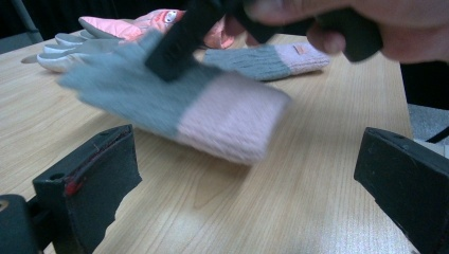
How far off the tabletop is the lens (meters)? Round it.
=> 0.13
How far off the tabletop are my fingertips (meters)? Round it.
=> 0.05
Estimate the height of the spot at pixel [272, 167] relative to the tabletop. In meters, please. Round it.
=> 0.00
